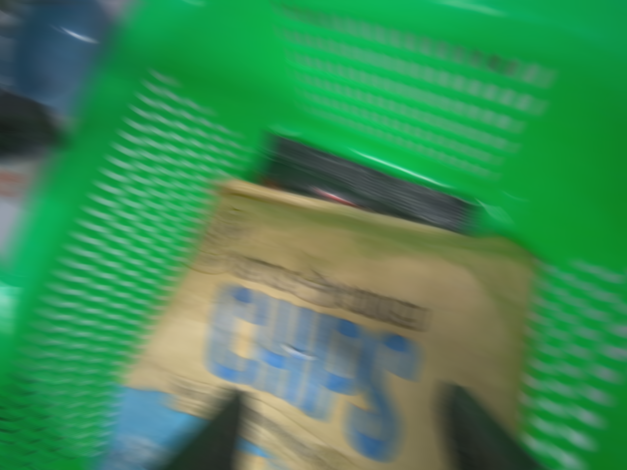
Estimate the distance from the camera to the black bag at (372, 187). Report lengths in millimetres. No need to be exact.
191 mm
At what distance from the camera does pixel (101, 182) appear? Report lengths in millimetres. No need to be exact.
162 mm
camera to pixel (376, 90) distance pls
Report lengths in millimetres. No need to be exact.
149 mm
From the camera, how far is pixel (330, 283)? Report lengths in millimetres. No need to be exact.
152 mm
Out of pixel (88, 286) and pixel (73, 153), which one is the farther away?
Pixel (88, 286)
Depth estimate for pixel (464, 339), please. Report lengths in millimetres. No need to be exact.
137 mm
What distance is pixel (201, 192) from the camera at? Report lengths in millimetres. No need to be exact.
207 mm
